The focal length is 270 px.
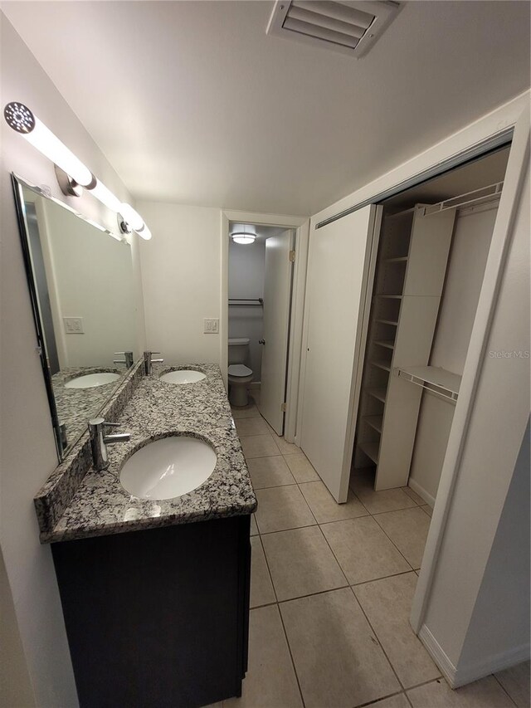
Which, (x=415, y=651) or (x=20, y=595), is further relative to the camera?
(x=415, y=651)

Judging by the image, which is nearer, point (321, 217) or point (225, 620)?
point (225, 620)

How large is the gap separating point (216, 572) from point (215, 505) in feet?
0.81

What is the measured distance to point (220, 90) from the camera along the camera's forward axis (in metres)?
0.82

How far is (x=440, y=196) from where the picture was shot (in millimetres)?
1675

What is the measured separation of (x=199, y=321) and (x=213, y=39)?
5.75 feet

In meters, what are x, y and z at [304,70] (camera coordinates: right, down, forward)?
(0.11, -0.77, 0.74)

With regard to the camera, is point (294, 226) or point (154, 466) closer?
point (154, 466)

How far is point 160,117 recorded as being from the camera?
96 cm

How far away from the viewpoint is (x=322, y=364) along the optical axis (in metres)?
2.07

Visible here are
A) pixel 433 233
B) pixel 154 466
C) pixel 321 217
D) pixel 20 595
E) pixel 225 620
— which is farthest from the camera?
pixel 321 217

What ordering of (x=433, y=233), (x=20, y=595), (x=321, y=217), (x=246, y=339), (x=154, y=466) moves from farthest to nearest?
1. (x=246, y=339)
2. (x=321, y=217)
3. (x=433, y=233)
4. (x=154, y=466)
5. (x=20, y=595)

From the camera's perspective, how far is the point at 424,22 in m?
0.58

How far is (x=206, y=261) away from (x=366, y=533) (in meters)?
2.24

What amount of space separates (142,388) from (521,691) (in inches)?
85.8

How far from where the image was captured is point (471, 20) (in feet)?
1.90

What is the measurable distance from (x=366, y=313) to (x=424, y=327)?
0.53 metres

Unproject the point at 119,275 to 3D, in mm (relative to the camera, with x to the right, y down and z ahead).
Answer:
(-790, -423, 1460)

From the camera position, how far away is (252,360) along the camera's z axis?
159 inches

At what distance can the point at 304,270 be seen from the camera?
7.52 ft

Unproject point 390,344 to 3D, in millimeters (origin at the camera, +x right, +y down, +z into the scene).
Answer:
(944, -75, 2035)

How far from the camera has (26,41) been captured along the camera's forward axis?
66cm

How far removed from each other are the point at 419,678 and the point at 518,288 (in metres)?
1.51
